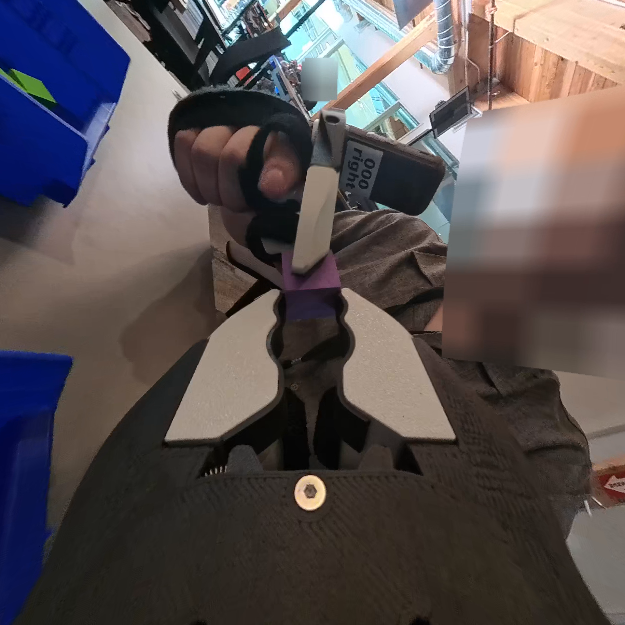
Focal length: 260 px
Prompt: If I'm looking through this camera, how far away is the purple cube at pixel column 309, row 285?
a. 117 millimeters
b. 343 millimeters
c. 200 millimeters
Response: a. 117 millimeters

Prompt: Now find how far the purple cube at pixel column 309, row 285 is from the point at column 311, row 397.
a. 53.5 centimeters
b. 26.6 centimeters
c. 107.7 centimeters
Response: b. 26.6 centimeters

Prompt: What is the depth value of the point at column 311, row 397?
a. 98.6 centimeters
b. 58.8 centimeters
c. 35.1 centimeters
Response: c. 35.1 centimeters

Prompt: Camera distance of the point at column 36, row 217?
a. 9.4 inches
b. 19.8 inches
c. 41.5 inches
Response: a. 9.4 inches

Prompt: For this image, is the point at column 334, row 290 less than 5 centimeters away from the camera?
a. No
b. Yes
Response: a. No

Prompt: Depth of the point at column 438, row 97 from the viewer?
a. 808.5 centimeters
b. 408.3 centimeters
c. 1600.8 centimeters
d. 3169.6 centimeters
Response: b. 408.3 centimeters

